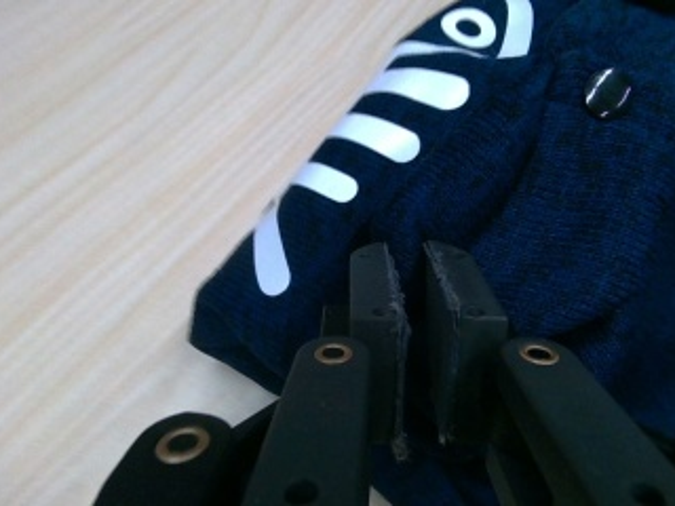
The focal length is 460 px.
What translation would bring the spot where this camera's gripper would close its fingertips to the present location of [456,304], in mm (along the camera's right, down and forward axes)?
(3, 1, -36)

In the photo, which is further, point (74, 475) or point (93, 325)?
point (93, 325)

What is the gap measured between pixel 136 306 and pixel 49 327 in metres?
0.032

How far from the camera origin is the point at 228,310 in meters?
0.109

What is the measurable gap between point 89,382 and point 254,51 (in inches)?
6.72

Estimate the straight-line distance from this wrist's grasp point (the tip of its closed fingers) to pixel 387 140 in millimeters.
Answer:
38

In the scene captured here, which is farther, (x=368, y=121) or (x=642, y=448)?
(x=368, y=121)

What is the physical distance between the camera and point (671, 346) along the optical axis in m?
0.127

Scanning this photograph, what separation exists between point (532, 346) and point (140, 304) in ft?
0.478

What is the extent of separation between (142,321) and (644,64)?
181mm

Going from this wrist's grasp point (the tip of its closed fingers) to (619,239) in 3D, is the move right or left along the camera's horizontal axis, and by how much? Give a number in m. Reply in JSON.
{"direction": "right", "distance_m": 0.041}

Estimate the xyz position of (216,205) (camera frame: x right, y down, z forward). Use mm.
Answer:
(-49, -19, 191)

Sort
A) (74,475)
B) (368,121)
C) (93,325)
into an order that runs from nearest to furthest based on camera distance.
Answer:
(368,121), (74,475), (93,325)

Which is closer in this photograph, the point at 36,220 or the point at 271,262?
the point at 271,262

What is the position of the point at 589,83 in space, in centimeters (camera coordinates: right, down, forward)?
(6.6, -4.5, 11.6)

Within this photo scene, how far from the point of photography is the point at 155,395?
0.157 meters

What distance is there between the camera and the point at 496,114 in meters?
0.117

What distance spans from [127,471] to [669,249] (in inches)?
6.15

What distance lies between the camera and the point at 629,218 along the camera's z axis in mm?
93

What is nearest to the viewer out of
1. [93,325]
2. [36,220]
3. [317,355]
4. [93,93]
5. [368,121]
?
[317,355]

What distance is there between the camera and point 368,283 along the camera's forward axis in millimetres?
88

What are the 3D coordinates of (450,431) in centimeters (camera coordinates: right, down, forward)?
(2.0, 3.2, 8.0)

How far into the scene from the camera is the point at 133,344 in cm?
16.6

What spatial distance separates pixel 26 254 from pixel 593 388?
0.676 feet

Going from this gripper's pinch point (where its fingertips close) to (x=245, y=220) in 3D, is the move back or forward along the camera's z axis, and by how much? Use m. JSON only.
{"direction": "forward", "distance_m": 0.074}

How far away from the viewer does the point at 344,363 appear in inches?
2.72

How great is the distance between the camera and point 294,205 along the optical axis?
11.5 centimetres
